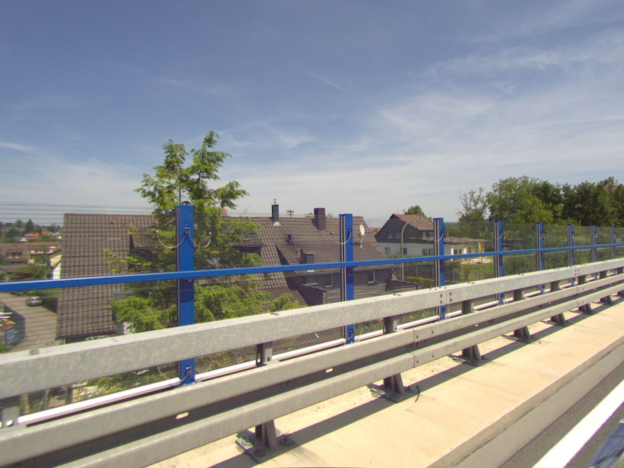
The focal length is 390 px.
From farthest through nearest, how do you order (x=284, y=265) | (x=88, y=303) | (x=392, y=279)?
(x=392, y=279), (x=88, y=303), (x=284, y=265)

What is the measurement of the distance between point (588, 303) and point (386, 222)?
60818 mm

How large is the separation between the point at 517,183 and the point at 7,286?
279 ft

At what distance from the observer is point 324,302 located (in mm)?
21299

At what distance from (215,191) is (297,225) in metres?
18.7

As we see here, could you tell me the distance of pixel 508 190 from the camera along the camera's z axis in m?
75.5

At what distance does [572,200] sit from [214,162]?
49.5m

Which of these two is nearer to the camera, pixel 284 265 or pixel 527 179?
pixel 284 265

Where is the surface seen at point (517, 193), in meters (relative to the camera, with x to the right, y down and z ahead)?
(41.99, -7.96, 77.83)

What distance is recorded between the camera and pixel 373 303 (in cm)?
2356

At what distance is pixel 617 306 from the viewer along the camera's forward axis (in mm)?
7099

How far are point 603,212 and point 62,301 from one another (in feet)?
162

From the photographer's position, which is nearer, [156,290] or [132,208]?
[132,208]

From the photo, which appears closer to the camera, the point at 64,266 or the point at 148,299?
the point at 148,299

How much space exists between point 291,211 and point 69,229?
50.5ft

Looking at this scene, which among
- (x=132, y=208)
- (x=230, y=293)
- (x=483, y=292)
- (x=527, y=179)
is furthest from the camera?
(x=527, y=179)

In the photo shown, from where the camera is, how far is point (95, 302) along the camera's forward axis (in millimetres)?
19179

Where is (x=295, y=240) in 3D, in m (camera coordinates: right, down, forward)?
(-1.15, 0.45, 27.23)

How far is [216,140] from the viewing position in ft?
30.3

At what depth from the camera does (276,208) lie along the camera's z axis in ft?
91.6

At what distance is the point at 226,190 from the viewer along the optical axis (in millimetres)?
9130

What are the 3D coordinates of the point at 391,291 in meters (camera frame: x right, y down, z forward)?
(4.91, 3.38, 23.72)

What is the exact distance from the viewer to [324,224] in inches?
1155
